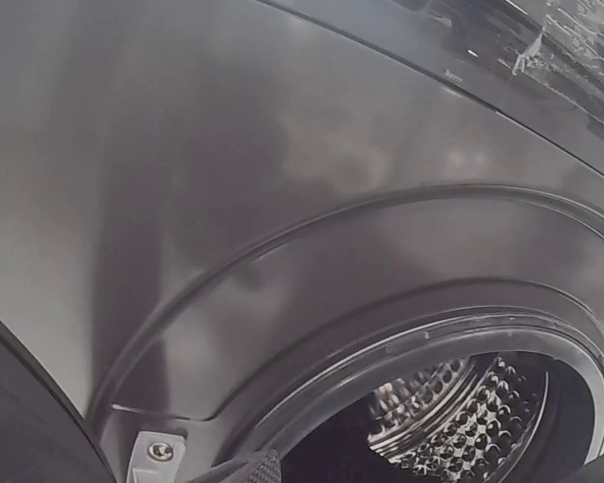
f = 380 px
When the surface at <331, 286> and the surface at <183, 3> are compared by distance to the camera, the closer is the surface at <183, 3>.
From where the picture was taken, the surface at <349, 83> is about 5 inches away.
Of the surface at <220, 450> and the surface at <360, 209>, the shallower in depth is the surface at <360, 209>.
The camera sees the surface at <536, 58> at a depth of 5 inches.
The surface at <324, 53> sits 5 inches from the camera.
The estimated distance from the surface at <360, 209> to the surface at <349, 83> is 2 inches.
